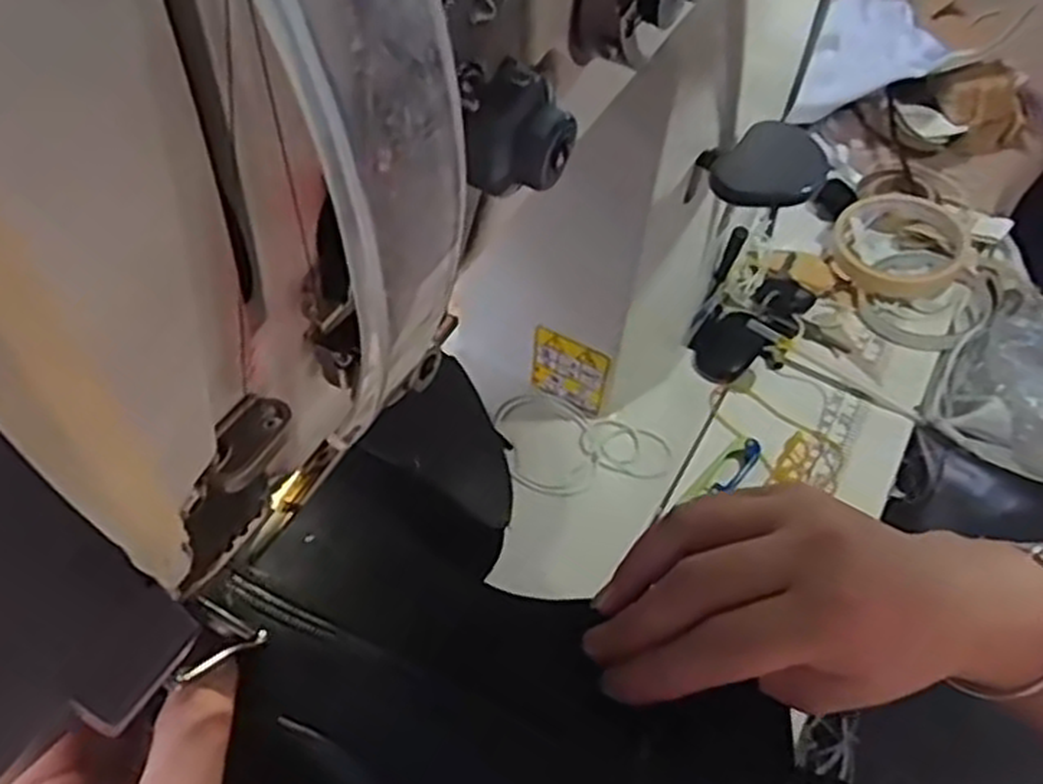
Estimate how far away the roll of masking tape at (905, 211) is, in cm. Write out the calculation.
Endpoints: (827, 244), (971, 244)
Actual size ≈ 10.2 cm
Size in pixels = 971 - 827 = 144 px
Focal length ≈ 890 px
Depth = focal length · actual size / size in pixels = 890 · 10.2 / 144 = 63.0 cm
